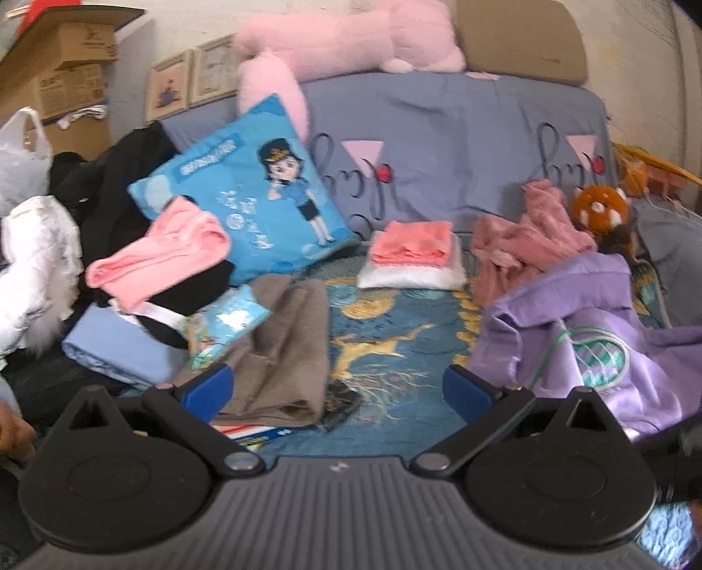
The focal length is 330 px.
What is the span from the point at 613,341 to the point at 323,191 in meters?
0.68

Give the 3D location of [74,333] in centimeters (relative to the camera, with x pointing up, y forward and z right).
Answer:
(-7.5, 39.6, -42.8)

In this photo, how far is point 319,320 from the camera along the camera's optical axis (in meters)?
0.55

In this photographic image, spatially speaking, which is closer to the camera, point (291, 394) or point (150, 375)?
point (291, 394)

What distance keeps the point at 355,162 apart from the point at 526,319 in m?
0.57

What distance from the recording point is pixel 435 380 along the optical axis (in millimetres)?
424

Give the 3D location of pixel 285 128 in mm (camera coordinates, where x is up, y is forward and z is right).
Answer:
(372, 692, -126)

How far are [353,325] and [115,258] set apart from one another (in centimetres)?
44.2

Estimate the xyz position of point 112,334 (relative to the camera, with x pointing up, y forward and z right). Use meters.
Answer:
(-0.075, 0.431, -0.367)

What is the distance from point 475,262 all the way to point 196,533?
2.374 ft

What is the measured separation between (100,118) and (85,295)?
766 millimetres

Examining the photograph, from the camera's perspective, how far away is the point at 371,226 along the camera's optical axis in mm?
828

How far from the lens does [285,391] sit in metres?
0.38

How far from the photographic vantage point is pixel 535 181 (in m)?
0.69

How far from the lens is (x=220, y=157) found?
2.175 feet

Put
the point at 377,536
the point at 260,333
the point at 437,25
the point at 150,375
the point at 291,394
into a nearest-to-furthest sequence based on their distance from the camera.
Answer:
1. the point at 377,536
2. the point at 291,394
3. the point at 150,375
4. the point at 260,333
5. the point at 437,25

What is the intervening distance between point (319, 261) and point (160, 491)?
75.7 centimetres

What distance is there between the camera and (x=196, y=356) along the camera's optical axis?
418mm

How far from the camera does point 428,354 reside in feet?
1.54

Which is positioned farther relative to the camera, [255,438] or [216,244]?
[216,244]

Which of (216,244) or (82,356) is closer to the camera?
(82,356)

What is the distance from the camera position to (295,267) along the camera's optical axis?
2.422 ft

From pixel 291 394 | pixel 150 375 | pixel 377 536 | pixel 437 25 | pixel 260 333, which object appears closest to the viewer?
pixel 377 536
